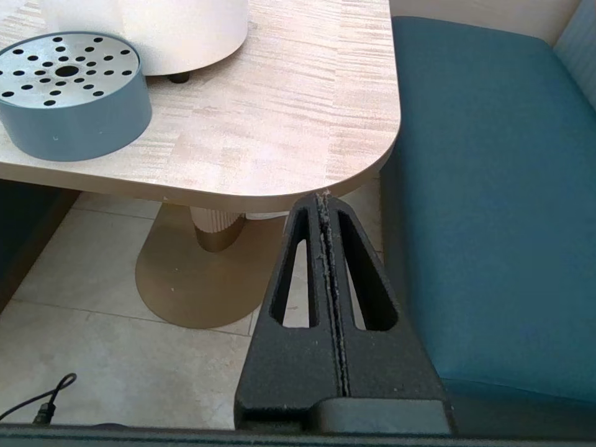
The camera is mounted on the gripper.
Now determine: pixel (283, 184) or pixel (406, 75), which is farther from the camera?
Pixel (406, 75) is the farther one.
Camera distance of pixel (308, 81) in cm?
It's roughly 43 cm from the lens.
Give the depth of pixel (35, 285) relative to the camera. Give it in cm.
102 cm or so.
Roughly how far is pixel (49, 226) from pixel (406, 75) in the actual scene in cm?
Somewhere around 107 cm.
